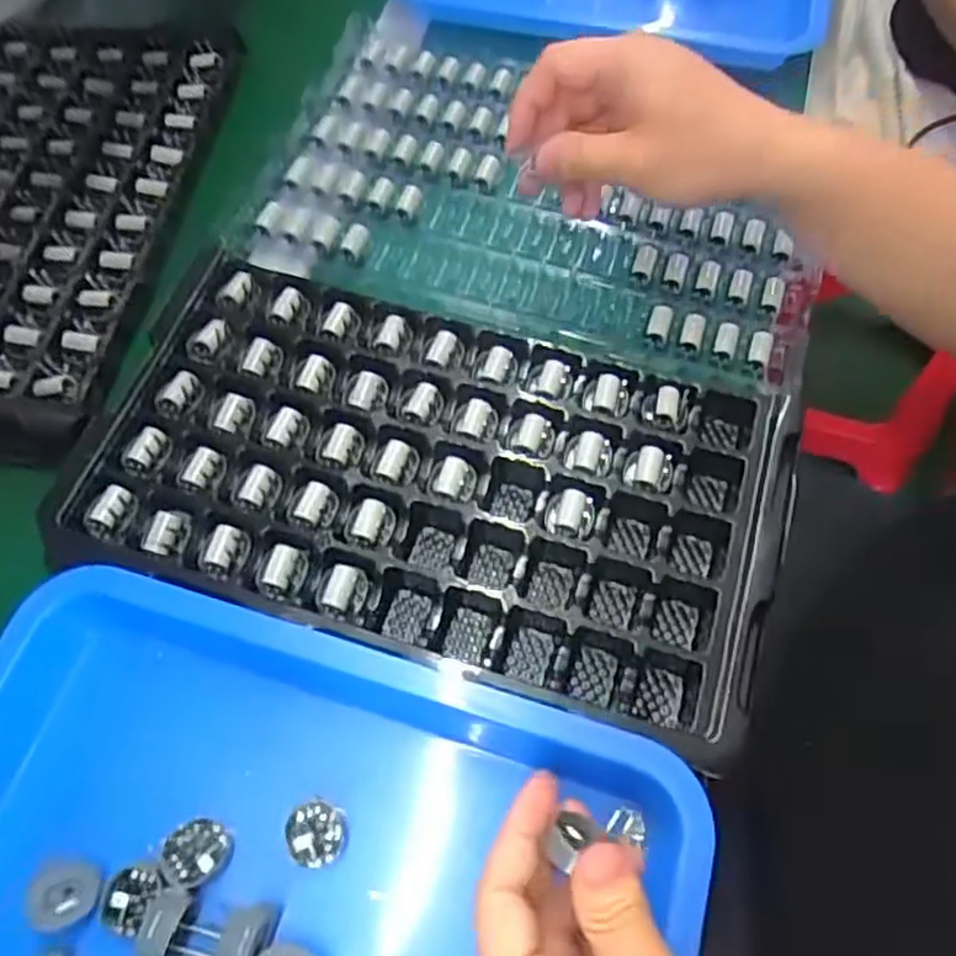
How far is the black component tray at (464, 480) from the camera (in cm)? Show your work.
Edges: (81, 441), (758, 657)
True span ~ 38.3 cm
Span in pixels = sqrt((758 - 81)**2 + (657 - 441)**2) = 711 px
Focal length ~ 760 px
Depth = focal length * true span / span in pixels = 760 * 38.3 / 711 = 40.9 cm
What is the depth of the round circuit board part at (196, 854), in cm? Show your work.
Edges: (160, 854), (232, 854)
True span ~ 3.2 cm
Span in pixels = 232 - 160 = 72 px
Depth = focal length * true span / span in pixels = 760 * 3.2 / 72 = 33.8 cm
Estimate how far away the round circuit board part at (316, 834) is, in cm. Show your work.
Edges: (316, 799), (316, 868)
True span ~ 3.1 cm
Span in pixels = 868 - 799 = 69 px
Depth = focal length * true span / span in pixels = 760 * 3.1 / 69 = 34.1 cm
